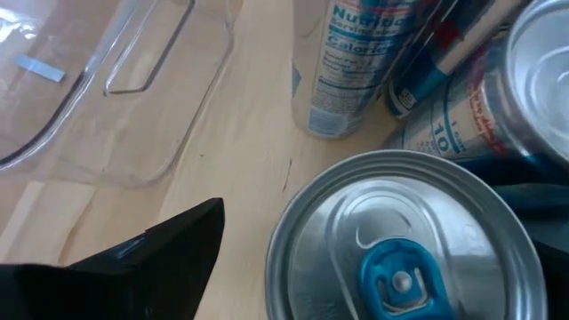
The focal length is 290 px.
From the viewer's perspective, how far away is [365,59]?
0.10m

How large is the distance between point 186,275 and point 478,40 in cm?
13.6

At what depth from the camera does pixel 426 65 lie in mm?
147

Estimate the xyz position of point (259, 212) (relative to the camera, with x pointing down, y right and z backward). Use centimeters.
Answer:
(3.3, -1.8, -19.0)

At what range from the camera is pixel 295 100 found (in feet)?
0.56

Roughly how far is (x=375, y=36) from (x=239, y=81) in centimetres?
13.6

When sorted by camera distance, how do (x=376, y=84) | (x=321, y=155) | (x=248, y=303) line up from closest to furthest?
(x=376, y=84) < (x=248, y=303) < (x=321, y=155)

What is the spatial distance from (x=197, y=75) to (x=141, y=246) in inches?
6.64

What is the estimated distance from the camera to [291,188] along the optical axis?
0.635 ft

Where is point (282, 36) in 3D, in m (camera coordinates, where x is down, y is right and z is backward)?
(-0.096, -0.004, -0.219)

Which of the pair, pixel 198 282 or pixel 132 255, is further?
pixel 198 282

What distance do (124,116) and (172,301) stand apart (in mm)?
173

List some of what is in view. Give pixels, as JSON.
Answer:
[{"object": "blue-tabbed can", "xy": [404, 244]}]

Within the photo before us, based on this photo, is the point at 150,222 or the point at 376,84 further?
the point at 150,222

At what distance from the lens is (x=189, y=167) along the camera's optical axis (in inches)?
7.73

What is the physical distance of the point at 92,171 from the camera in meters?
0.20

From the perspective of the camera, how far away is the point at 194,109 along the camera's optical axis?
0.20 meters

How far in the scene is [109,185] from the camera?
0.19 meters
